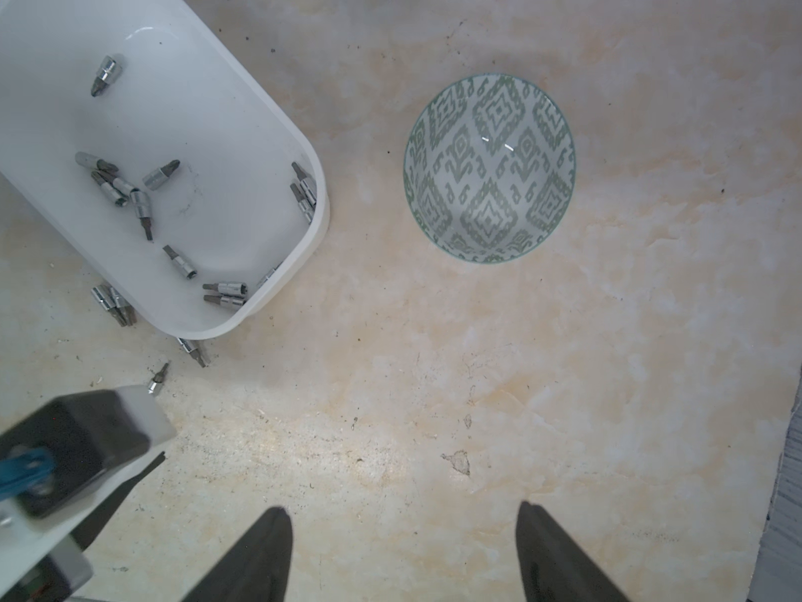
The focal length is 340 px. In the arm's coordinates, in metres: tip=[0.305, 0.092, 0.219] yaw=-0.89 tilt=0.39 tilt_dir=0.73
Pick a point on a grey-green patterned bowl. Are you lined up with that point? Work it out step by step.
Grey-green patterned bowl: pixel (489, 151)
Spot straight below the gripper: (411, 359)
Offset right in the picture ~ 0.062 m
Offset up in the picture ~ 0.164 m
Picture right, in the arm's axes = (cos(yaw), sin(yaw)) = (cos(-0.89), sin(-0.89)) = (0.629, -0.777)
Picture up, in the arm's axes = (-sin(yaw), cos(yaw)) = (0.777, 0.629)
Move = offset right * picture right + offset up * picture up = 0.062 * (0.629, -0.777) + 0.164 * (0.777, 0.629) = (0.166, 0.055) m
Target = tip + move = (0.305, 0.092) + (0.166, 0.055) = (0.471, 0.147) m
Length of the move = sqrt(0.166**2 + 0.055**2) = 0.175 m
Lined up (within 0.02 m)? 0.175 >= 0.02, so no
